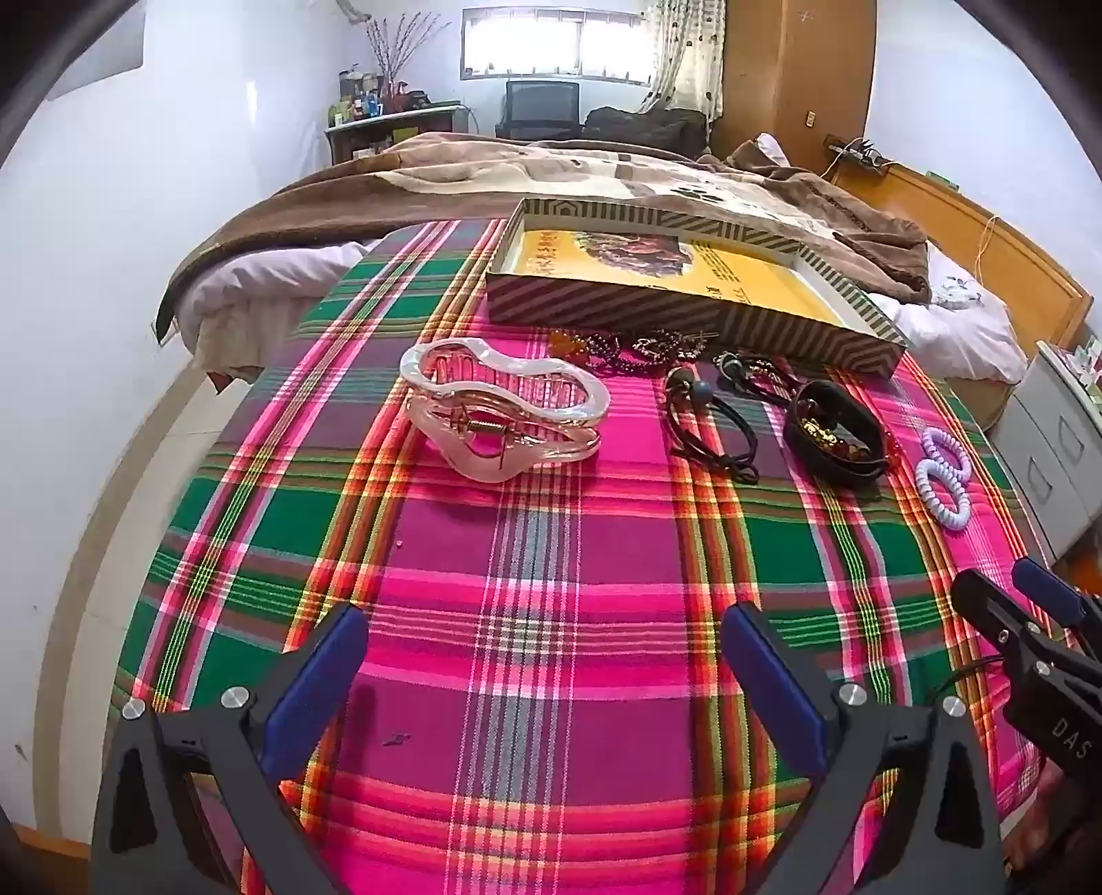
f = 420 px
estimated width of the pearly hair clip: 5.5 cm
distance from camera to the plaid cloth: 11.1 cm
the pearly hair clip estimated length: 8.1 cm
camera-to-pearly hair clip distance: 15.9 cm
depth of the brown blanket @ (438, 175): 63.8 cm
